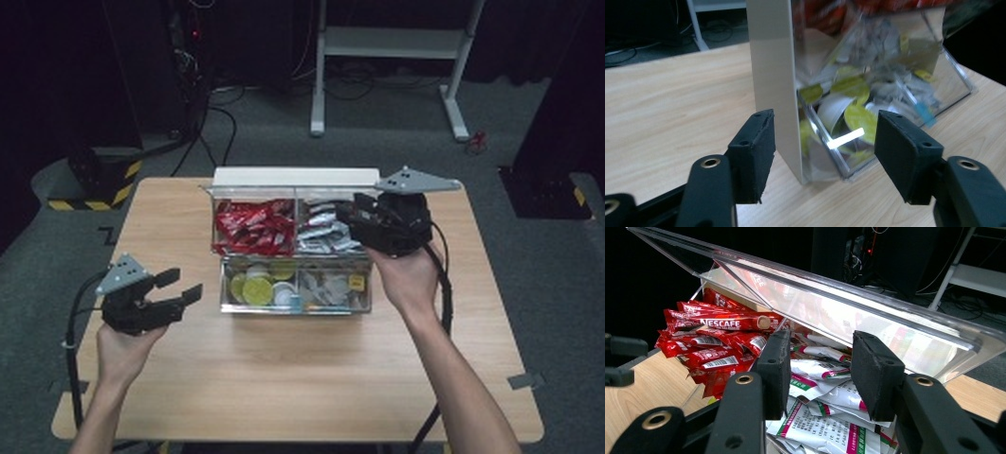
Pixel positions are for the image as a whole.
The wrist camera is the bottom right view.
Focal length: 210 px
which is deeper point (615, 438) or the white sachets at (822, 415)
point (615, 438)

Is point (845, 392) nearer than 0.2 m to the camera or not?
yes

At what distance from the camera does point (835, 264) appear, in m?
approximately 1.334 m

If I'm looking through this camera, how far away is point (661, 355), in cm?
approximately 49.1 cm

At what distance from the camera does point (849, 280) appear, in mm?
approximately 1775 mm

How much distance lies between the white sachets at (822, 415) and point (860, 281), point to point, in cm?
approximately 187.7 cm

